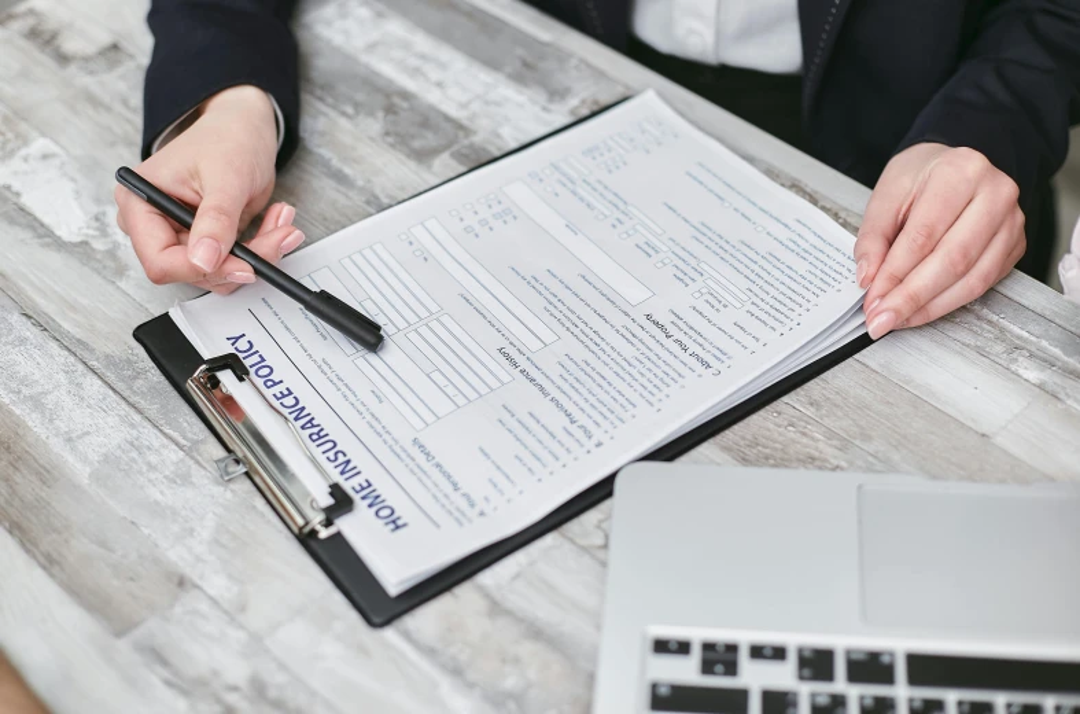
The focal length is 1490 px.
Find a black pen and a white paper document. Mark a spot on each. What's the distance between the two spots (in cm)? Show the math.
Black pen: pixel (265, 268), depth ≈ 71.6 cm
White paper document: pixel (534, 328), depth ≈ 71.0 cm
Offset in the image plane ≈ 13.3 cm
Depth offset = 71.6 - 71.0 = 0.6 cm
Distance = sqrt(offset in the image plane^2 + depth offset^2) = sqrt(13.3^2 + 0.6^2) = 13.3 cm
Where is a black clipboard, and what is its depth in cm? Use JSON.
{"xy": [463, 570], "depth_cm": 62.7}
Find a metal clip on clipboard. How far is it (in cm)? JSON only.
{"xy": [262, 453], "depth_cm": 65.8}
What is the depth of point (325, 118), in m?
0.848
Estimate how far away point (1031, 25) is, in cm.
84.3
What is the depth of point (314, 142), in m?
0.833
